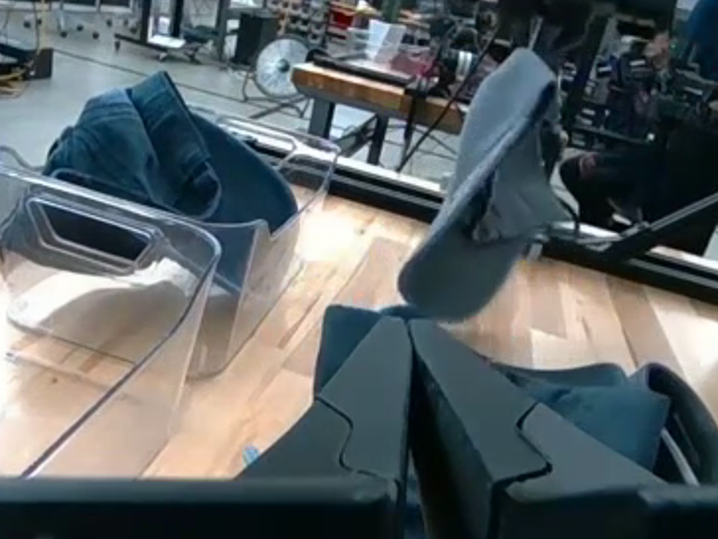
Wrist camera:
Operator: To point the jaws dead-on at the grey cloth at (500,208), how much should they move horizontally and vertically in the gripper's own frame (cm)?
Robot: 8.3 centimeters to the right, 6.8 centimeters down
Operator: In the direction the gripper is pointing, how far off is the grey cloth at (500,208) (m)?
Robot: 0.310 meters
